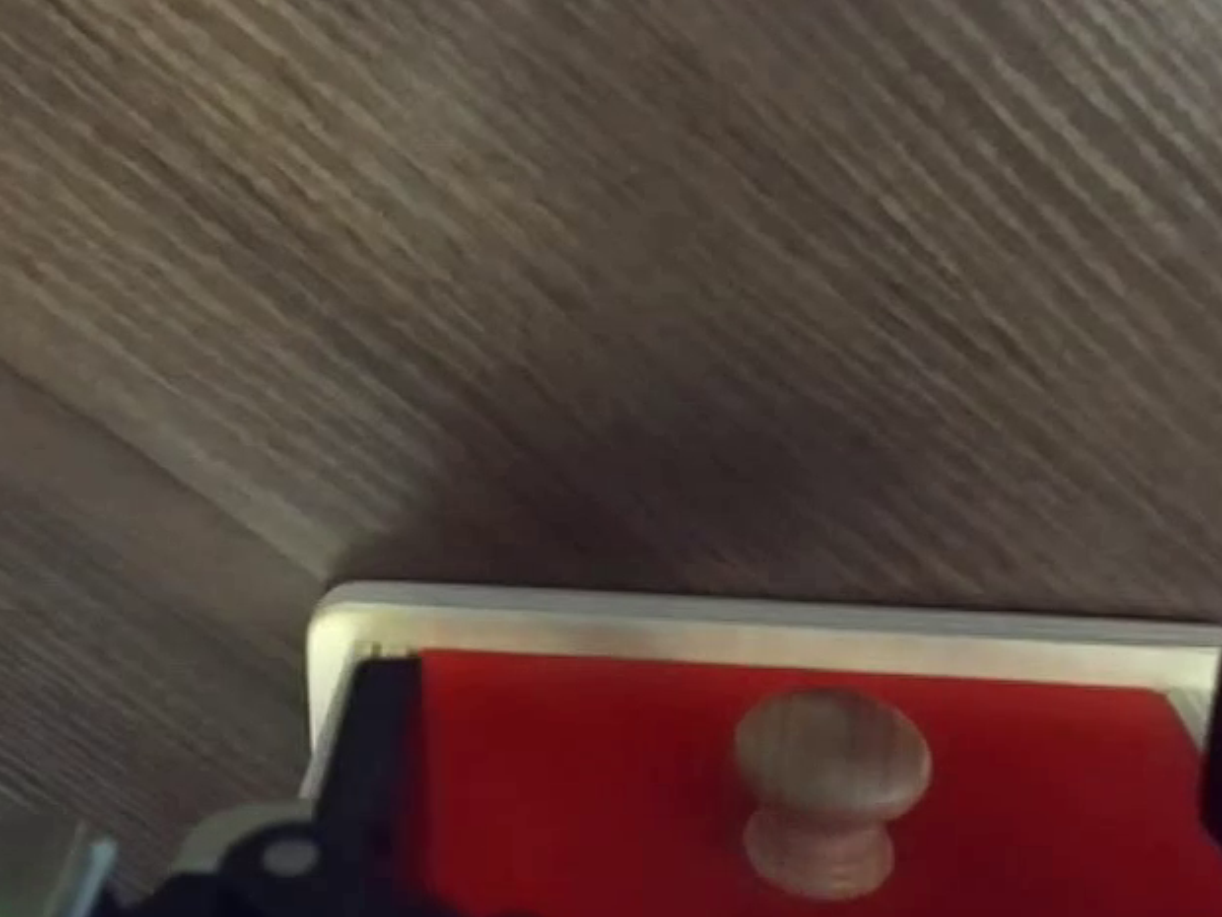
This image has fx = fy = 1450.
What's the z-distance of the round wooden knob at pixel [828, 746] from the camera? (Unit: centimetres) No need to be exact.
17 cm or so.
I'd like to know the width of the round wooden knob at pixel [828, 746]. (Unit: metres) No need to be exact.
I'd say 0.02 m.
